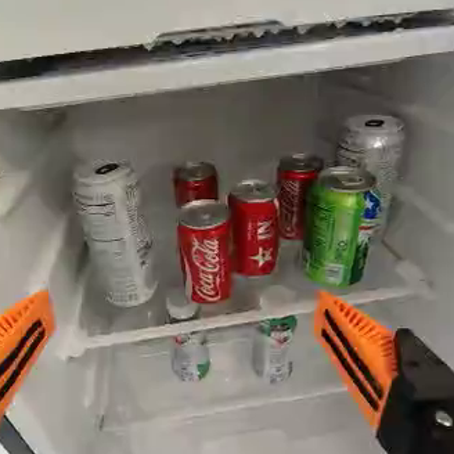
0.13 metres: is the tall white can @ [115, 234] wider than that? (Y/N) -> N
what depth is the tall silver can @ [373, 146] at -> around 0.329 metres
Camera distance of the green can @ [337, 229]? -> around 0.318 metres
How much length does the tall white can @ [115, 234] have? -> around 0.155 metres
